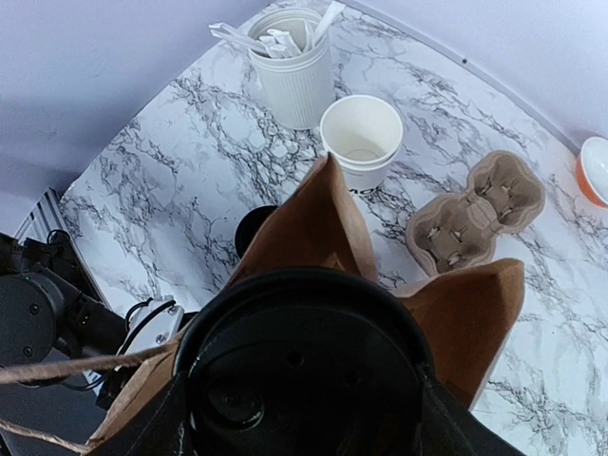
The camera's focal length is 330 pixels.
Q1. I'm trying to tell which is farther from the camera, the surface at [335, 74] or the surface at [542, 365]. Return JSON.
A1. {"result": "surface at [335, 74]"}

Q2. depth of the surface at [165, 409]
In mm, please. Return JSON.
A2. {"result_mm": 68}

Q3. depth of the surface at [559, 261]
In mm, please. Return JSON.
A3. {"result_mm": 365}

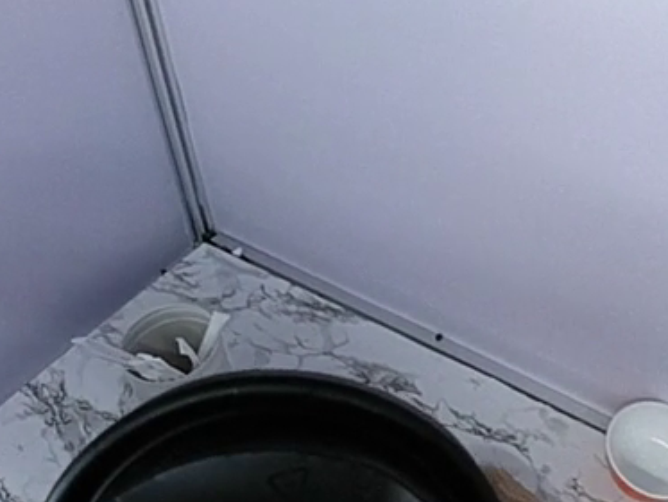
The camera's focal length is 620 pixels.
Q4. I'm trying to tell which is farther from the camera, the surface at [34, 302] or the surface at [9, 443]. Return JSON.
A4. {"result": "surface at [34, 302]"}

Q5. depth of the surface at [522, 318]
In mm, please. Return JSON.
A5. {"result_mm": 682}

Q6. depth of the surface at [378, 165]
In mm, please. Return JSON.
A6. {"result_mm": 701}

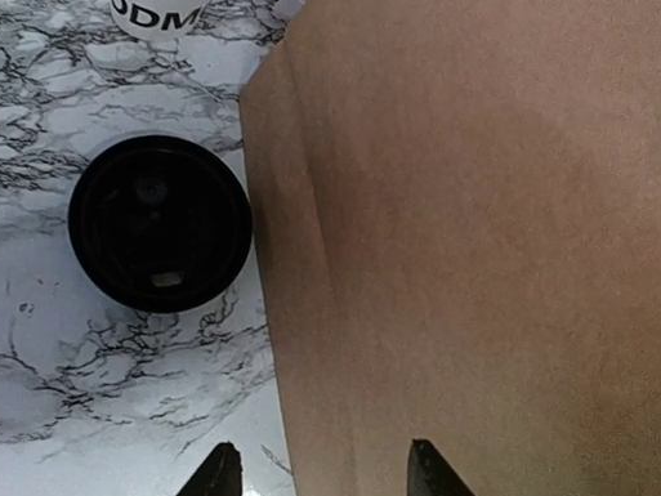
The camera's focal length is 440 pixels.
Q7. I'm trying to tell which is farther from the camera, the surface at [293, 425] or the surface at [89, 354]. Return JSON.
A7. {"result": "surface at [293, 425]"}

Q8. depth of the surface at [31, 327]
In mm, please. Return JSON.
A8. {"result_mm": 170}

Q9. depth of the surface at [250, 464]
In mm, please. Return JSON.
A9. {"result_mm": 207}

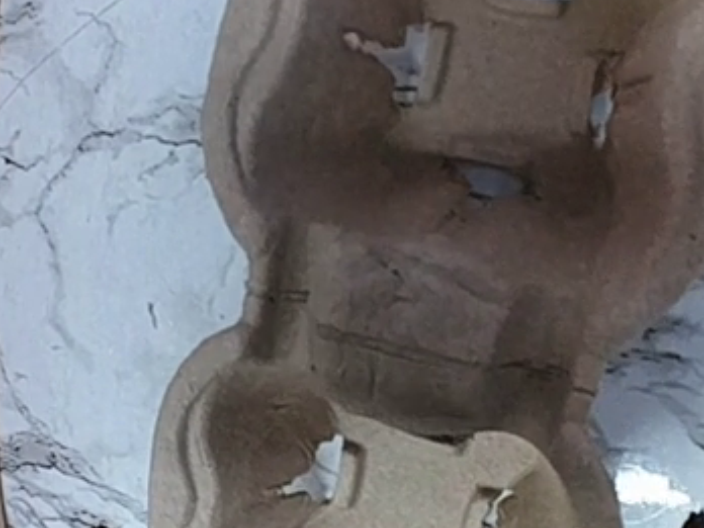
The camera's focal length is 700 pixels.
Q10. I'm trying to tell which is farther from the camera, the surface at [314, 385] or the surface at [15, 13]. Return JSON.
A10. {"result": "surface at [15, 13]"}

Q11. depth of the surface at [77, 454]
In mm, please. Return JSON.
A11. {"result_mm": 224}

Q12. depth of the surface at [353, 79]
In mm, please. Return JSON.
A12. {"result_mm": 149}

